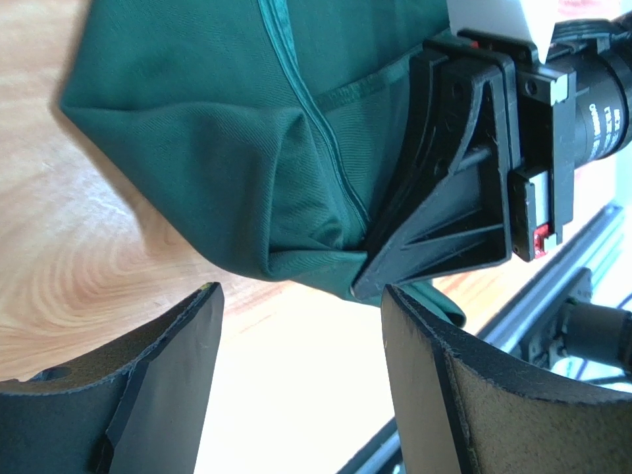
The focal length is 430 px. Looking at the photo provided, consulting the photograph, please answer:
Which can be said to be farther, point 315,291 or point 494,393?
point 315,291

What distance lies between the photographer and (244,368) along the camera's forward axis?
199 mm

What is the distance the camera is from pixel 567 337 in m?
0.470

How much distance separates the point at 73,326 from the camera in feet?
0.477

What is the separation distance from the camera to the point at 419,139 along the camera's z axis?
204 mm

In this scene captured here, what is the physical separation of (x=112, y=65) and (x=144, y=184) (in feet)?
0.136

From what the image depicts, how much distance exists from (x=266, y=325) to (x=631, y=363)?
40.4 centimetres

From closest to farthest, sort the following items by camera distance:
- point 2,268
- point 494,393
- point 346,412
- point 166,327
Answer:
point 494,393 < point 166,327 < point 2,268 < point 346,412

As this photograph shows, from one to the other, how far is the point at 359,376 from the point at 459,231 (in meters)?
0.110

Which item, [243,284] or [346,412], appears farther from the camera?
[346,412]

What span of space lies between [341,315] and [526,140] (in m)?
0.128

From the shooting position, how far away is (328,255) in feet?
0.646

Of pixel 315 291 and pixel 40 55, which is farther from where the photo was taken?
pixel 315 291

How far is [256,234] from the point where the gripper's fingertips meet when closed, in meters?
0.031

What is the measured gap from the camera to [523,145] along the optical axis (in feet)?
0.619

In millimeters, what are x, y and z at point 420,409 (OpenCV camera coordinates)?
(24, 40, 99)

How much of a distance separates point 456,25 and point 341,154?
79 millimetres

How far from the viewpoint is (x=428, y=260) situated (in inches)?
8.81

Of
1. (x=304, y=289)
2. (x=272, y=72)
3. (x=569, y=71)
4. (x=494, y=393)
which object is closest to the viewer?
(x=494, y=393)

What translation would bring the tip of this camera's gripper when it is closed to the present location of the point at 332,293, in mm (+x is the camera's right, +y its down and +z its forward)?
(14, 9, 78)

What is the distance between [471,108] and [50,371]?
0.162 metres

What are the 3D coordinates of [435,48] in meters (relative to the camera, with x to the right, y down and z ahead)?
(0.054, -0.086, 0.196)

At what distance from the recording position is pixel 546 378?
7.3 cm

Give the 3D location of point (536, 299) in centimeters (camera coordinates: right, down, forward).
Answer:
(22.8, 6.5, 44.6)

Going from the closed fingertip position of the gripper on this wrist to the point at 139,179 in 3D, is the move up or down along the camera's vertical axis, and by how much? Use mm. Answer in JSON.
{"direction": "up", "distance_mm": 41}

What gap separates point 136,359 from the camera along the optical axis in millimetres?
81

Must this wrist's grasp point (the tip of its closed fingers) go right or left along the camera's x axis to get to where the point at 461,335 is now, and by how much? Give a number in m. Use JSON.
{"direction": "right", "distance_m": 0.039}
